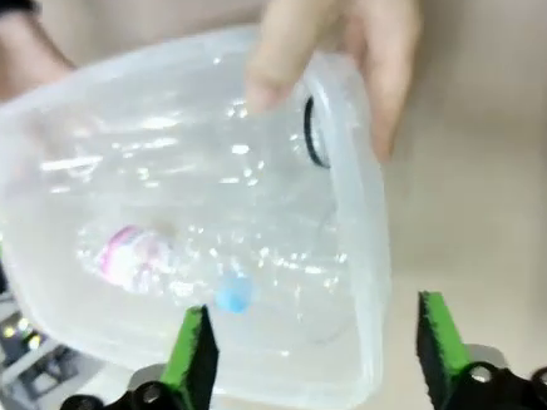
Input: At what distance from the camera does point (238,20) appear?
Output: About 36.7 cm
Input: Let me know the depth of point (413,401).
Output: About 43.4 cm
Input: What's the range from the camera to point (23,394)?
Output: About 245.1 cm
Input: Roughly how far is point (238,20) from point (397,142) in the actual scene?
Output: About 16.8 cm
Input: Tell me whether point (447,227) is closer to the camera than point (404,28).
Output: No
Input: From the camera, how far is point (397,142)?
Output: About 34.4 cm
